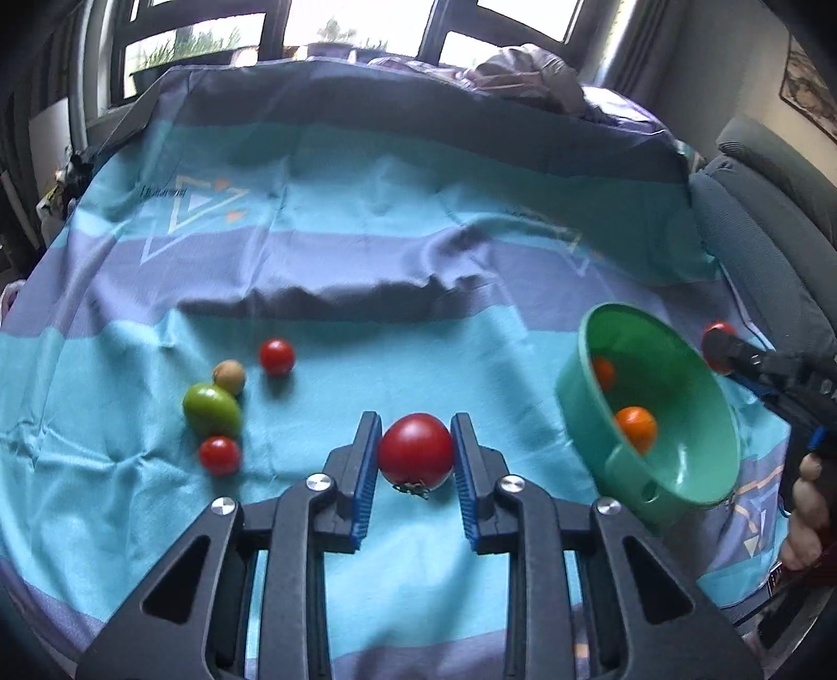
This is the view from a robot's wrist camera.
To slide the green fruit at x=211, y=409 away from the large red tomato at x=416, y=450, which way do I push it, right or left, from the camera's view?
left
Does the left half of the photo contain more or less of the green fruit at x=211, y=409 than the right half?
more
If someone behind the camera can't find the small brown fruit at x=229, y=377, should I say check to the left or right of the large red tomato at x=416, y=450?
left
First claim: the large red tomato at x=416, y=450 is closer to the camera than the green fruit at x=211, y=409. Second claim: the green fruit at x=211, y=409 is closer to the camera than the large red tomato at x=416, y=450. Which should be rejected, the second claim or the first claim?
the second claim
